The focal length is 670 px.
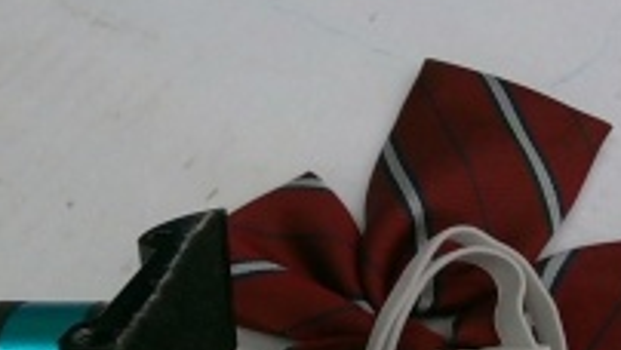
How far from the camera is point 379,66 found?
0.763ft

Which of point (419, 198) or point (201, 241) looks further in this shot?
point (419, 198)

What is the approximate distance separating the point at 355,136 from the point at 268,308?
0.072 meters

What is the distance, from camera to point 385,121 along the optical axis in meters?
0.218

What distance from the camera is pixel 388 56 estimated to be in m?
0.235

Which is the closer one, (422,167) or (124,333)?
(124,333)

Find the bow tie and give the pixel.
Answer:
[496,167]

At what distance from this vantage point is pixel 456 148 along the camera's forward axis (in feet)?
0.637

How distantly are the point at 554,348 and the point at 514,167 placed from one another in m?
0.058

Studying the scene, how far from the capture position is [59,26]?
0.868ft

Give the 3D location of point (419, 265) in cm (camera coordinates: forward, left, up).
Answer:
(15.5, -2.6, -2.1)

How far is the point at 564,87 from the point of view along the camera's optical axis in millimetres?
217

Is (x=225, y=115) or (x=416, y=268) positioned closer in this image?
(x=416, y=268)

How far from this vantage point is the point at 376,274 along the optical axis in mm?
172

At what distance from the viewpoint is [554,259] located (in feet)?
0.565

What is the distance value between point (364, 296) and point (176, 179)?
0.077 meters

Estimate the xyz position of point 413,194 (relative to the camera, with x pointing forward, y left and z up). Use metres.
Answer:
(0.185, -0.029, -0.006)

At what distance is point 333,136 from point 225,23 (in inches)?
2.71
